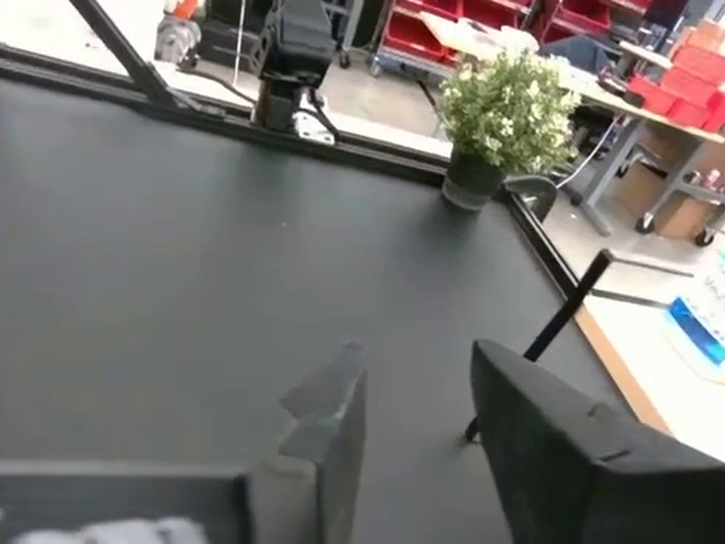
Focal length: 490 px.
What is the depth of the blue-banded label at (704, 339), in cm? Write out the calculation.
Physical size ≈ 4.1 cm
Edge pixels: (672, 304), (724, 361)
Apparent size = √((724 − 672)² + (361 − 304)²) = 77 px
Distance = focal length × physical size ÷ apparent size = 490 × 4.1 ÷ 77 = 26.1 cm
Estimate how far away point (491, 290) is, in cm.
54.9
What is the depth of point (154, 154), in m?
0.543
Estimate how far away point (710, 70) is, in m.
2.600
